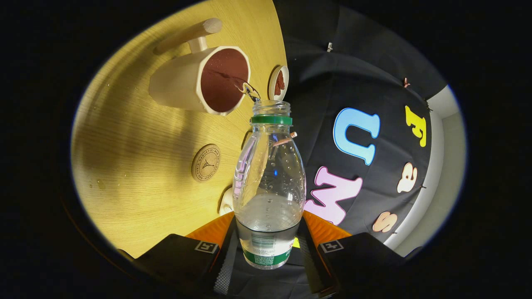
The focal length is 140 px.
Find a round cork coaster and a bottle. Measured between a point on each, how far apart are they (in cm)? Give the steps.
Round cork coaster: at (205, 162), depth: about 26.6 cm
Bottle: at (268, 181), depth: about 9.2 cm
Offset in the image plane: about 13.5 cm
Depth offset = 26.6 - 9.2 = 17.4 cm
Straight-line distance = sqrt(offset in the image plane^2 + depth offset^2) = sqrt(13.5^2 + 17.4^2) = 22.0 cm
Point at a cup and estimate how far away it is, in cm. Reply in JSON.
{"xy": [187, 87], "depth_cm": 8.5}
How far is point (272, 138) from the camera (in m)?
0.095
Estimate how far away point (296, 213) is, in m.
0.097
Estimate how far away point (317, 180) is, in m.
0.643
